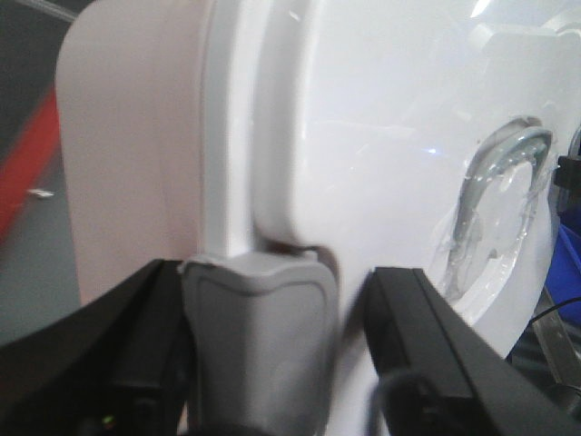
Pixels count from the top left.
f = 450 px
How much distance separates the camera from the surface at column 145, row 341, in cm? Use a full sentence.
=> Measured from the camera, the surface at column 145, row 341 is 8.2 centimeters away.
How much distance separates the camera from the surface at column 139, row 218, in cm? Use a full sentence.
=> Measured from the camera, the surface at column 139, row 218 is 11.1 centimeters away.
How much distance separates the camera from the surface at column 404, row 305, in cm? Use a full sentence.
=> Measured from the camera, the surface at column 404, row 305 is 9.5 centimeters away.
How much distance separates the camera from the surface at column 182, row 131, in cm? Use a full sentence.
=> Measured from the camera, the surface at column 182, row 131 is 9.0 centimeters away.
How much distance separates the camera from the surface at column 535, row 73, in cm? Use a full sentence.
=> Measured from the camera, the surface at column 535, row 73 is 16.3 centimeters away.
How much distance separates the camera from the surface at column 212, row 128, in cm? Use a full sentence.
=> Measured from the camera, the surface at column 212, row 128 is 8.4 centimeters away.
